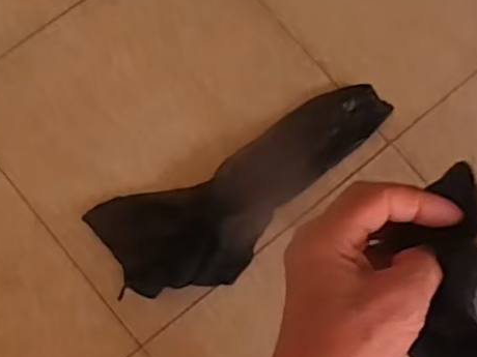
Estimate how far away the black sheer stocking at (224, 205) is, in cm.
53.5
